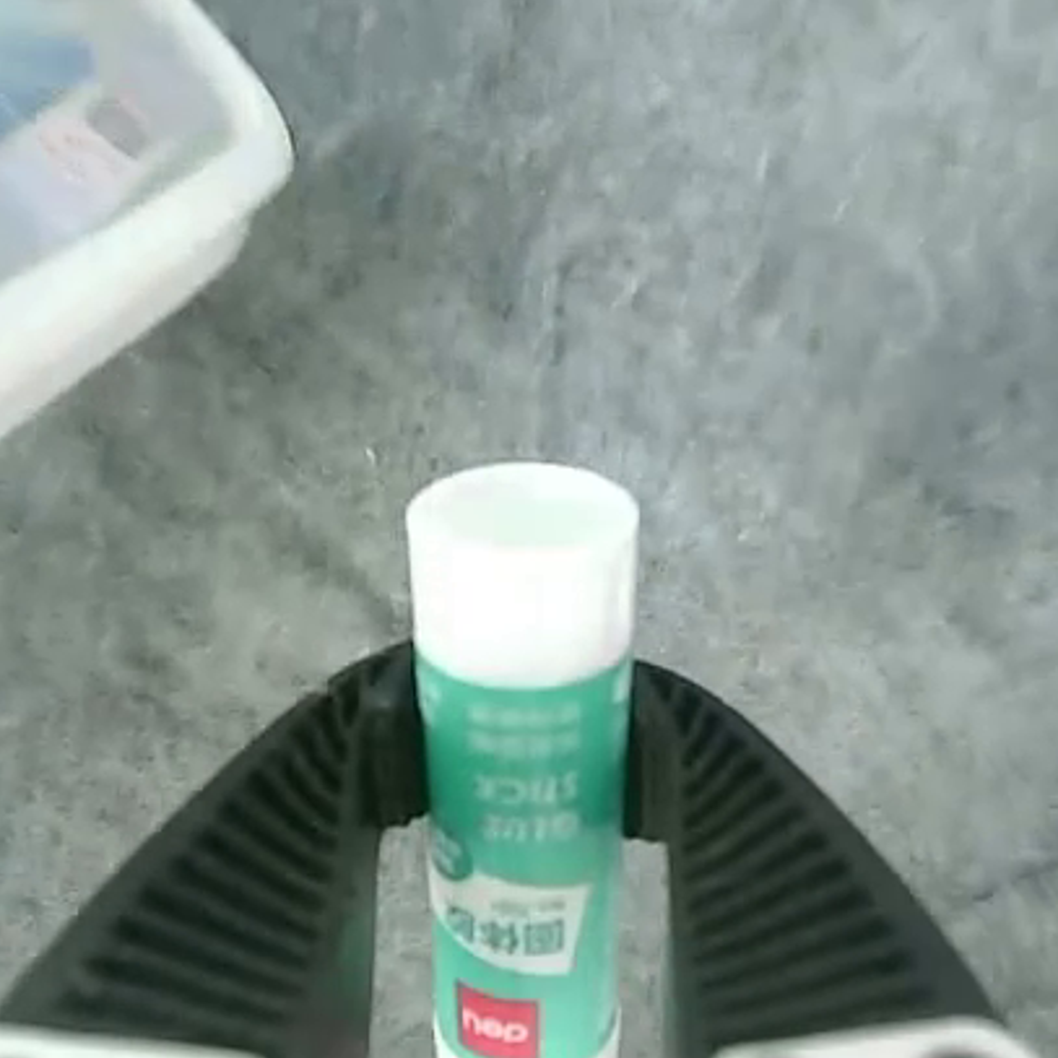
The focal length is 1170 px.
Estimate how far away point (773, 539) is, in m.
0.273
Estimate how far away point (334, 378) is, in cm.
25.9
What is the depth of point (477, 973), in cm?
12.7
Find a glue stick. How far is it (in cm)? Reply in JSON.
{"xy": [521, 549], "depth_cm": 11.0}
